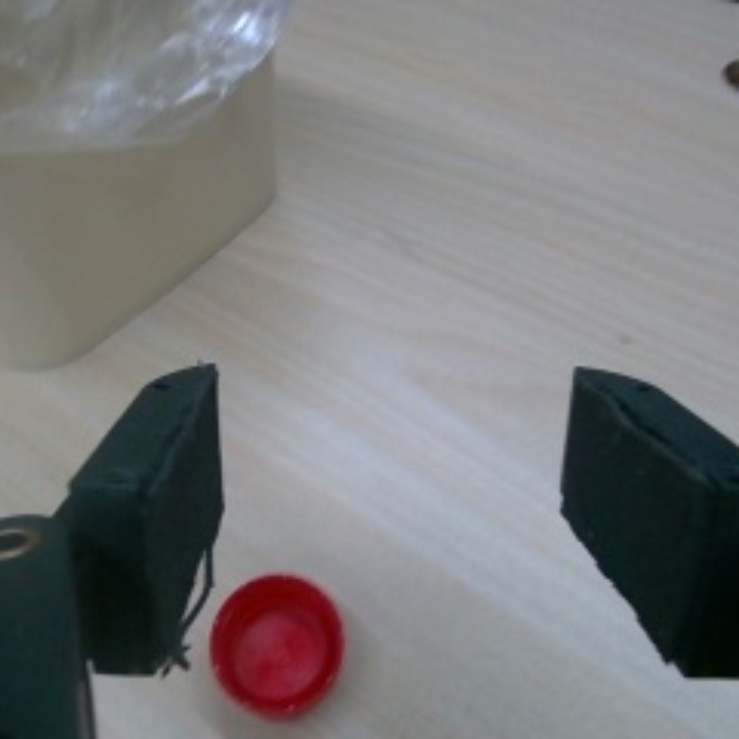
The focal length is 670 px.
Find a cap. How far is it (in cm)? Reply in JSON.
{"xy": [278, 645], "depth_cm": 16.9}
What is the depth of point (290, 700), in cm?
15.9
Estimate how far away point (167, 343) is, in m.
0.23
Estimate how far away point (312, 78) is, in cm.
34.5
